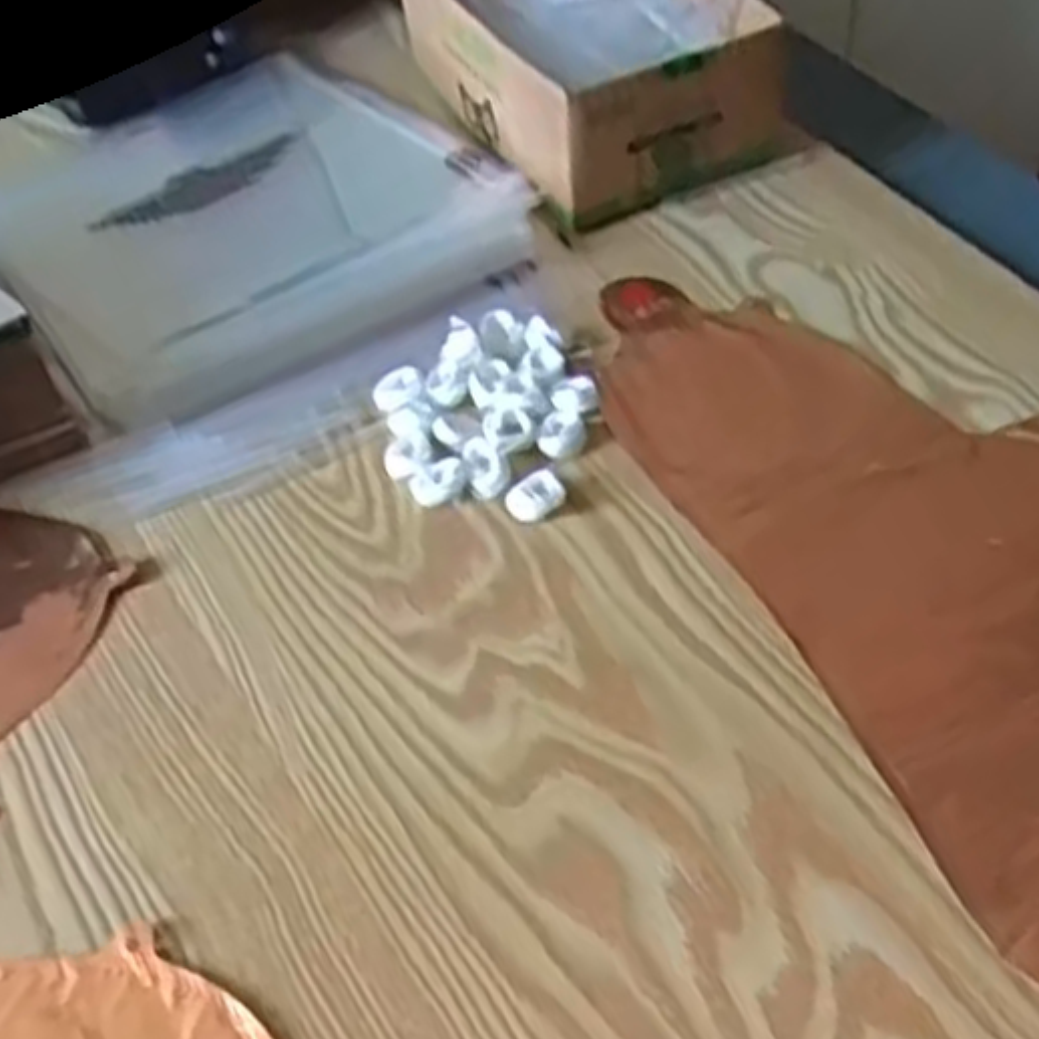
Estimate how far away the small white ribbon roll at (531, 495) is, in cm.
52.2
